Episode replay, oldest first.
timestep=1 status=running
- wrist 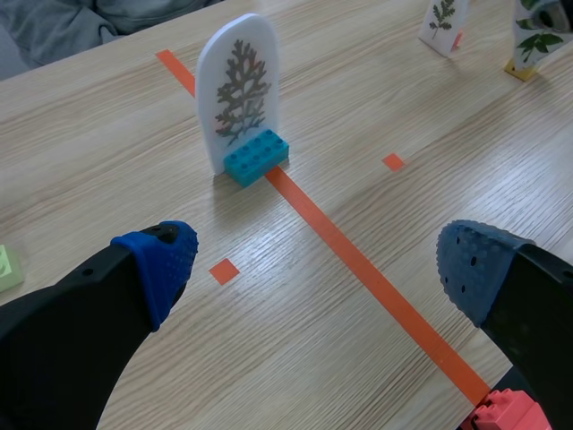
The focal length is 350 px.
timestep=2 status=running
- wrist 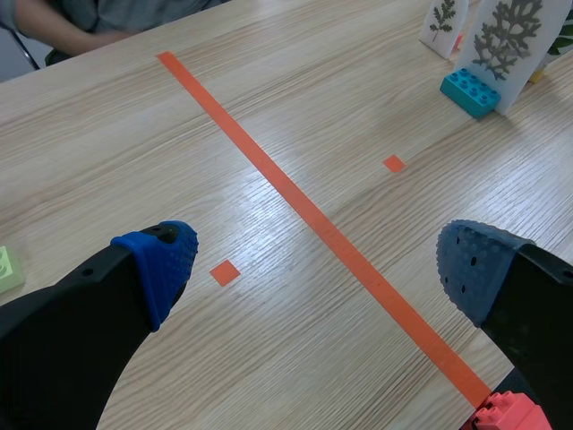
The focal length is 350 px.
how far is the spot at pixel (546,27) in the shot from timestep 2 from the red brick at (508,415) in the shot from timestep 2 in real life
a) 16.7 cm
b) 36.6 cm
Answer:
b
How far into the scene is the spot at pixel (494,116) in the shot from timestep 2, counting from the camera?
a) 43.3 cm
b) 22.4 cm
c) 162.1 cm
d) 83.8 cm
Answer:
a
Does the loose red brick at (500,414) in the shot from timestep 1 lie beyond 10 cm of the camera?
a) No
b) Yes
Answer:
b
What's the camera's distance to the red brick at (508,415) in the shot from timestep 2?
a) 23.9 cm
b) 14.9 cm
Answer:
a
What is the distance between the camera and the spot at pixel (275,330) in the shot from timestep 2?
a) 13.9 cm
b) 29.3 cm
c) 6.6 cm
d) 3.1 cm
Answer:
b
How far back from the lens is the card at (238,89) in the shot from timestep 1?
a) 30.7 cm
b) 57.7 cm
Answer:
a
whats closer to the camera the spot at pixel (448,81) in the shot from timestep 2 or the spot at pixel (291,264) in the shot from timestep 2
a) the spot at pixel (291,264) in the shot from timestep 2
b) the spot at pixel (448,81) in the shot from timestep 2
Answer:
a
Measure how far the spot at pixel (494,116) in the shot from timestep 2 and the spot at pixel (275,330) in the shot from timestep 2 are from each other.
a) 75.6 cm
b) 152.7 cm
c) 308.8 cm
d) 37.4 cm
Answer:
d
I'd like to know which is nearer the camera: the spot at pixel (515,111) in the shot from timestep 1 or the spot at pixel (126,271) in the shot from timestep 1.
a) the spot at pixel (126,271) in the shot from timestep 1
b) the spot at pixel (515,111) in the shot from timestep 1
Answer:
a
